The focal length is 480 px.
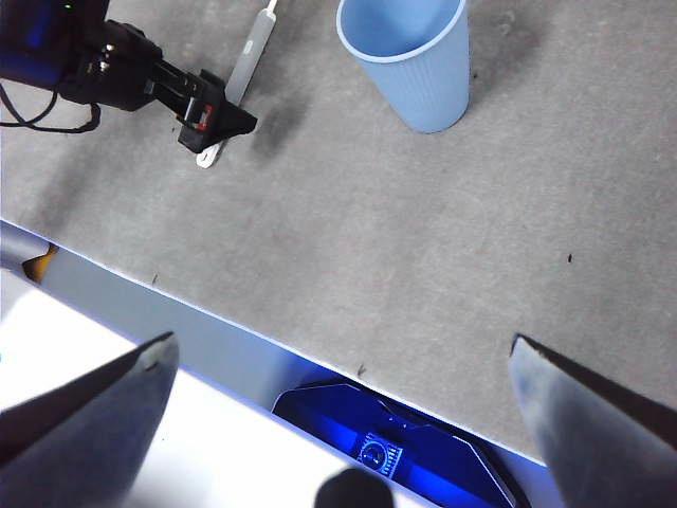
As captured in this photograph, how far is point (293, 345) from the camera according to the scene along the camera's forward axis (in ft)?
1.215

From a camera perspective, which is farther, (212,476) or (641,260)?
(212,476)

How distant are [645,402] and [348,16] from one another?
29.2cm

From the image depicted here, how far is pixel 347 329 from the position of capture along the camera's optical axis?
358 millimetres

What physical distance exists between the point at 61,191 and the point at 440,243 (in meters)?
0.422

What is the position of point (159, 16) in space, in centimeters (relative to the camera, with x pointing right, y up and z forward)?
(-21.6, 27.2, 55.2)

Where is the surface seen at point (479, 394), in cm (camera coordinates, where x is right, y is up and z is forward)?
(8.7, -9.3, 31.2)

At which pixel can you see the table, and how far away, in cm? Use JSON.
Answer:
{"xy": [349, 243], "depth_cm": 37.8}

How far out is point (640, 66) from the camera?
335mm

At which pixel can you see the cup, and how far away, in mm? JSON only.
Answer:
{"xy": [407, 58], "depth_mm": 282}

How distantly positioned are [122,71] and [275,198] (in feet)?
0.486

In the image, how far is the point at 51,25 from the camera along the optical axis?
0.296 meters

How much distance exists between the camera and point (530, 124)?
353 millimetres

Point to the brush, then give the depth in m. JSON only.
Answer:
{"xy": [251, 54], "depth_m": 0.473}

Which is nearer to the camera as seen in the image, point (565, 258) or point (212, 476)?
point (565, 258)

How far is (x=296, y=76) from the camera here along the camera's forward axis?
0.450 meters

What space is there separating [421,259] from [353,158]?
0.109 meters

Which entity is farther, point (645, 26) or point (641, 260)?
point (645, 26)

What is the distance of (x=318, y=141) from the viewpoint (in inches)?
16.50

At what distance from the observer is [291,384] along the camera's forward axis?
1.122m
